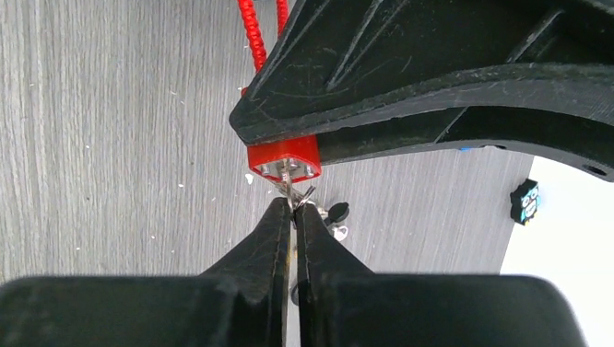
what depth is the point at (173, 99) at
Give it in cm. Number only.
31
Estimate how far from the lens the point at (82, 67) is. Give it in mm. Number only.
267
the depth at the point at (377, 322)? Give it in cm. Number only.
3
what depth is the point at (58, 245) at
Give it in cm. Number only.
30
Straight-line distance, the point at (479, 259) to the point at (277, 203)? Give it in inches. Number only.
24
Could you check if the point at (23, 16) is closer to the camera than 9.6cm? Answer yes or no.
No.
